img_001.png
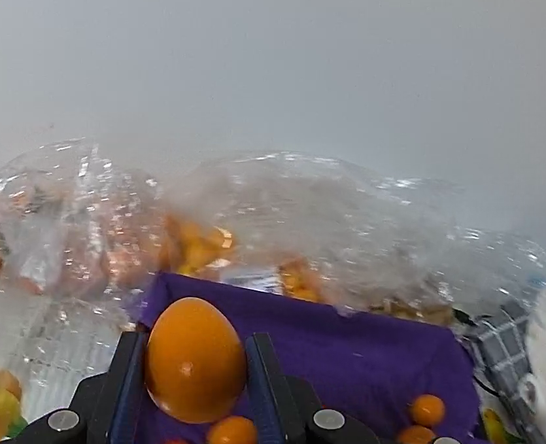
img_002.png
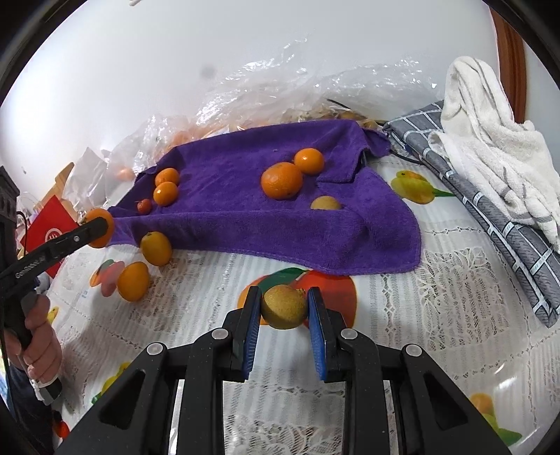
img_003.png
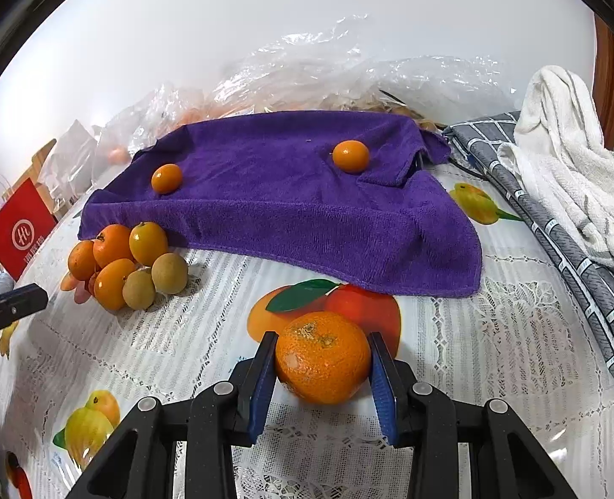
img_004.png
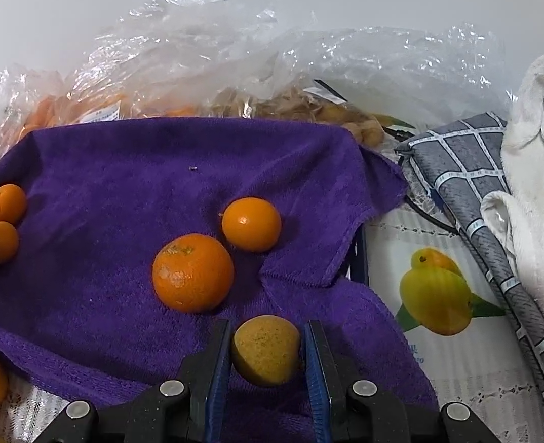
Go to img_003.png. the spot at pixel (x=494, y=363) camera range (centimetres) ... 10.0
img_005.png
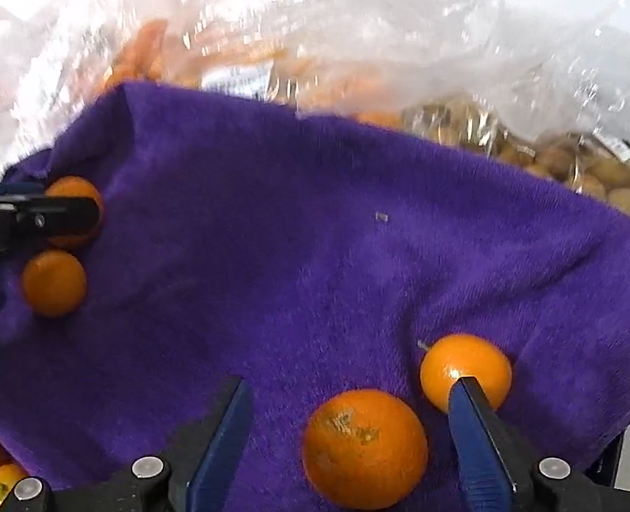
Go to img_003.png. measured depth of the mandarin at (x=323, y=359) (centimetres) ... 9.0
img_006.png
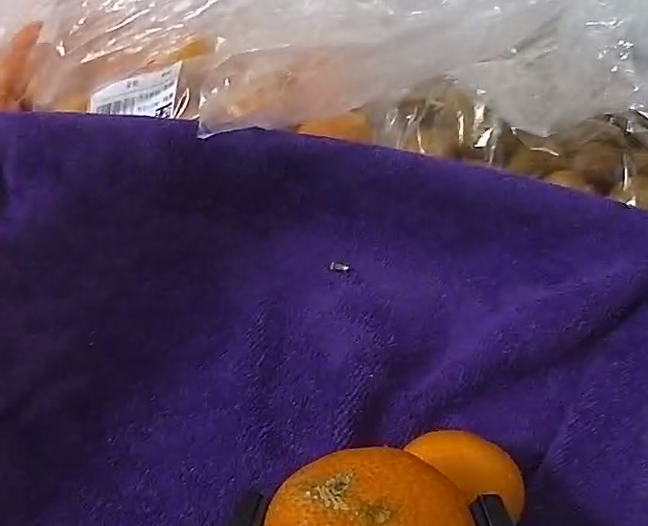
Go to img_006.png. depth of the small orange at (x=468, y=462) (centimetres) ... 12.3
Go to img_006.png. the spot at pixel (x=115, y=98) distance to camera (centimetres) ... 24.8
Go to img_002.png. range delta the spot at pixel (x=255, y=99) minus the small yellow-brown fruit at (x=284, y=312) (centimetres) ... 22.6
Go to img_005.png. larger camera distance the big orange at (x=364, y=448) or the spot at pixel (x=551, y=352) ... spot at pixel (x=551, y=352)
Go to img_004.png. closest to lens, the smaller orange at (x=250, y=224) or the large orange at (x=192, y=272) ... large orange
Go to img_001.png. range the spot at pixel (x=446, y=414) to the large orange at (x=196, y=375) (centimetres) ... 34.7
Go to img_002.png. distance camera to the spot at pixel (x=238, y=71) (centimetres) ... 31.7
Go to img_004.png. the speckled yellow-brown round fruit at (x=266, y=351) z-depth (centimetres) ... 9.8
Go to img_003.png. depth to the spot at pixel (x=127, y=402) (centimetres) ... 10.5
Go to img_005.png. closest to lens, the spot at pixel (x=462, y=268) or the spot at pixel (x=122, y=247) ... spot at pixel (x=462, y=268)
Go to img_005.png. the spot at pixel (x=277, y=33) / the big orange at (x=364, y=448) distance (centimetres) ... 23.4
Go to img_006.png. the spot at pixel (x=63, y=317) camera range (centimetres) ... 20.5
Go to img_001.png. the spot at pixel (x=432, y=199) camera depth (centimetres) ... 39.6
